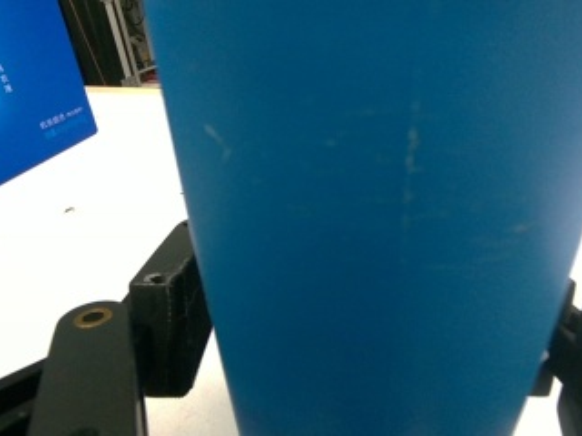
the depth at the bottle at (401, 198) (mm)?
41 mm.
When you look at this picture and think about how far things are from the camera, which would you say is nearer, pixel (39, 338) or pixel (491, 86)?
Pixel (491, 86).
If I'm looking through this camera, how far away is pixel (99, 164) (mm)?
328 mm.
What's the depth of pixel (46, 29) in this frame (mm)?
322 mm.
